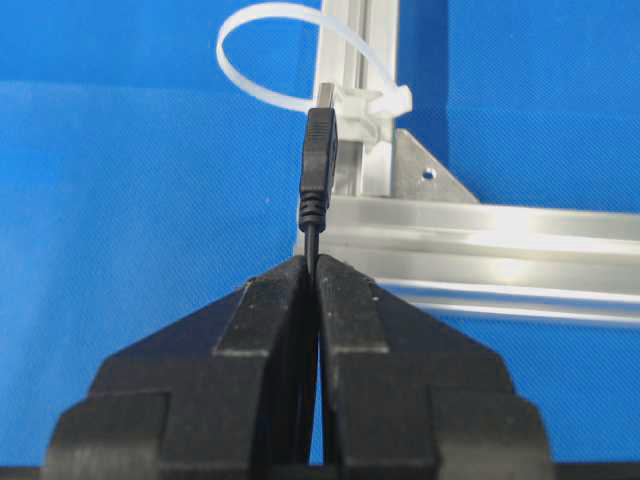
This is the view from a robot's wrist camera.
Depth-wise, of the spot at (x=246, y=203) and the spot at (x=149, y=427), the nearer is the spot at (x=149, y=427).
The vector from the spot at (x=270, y=237) to the spot at (x=105, y=258) has a length of 2.3 in.
The spot at (x=105, y=258) has a depth from the camera of 9.1 in.
The spot at (x=40, y=45) is at a depth of 10.8 in.
The range from the camera to the spot at (x=111, y=240) is 9.2 in.
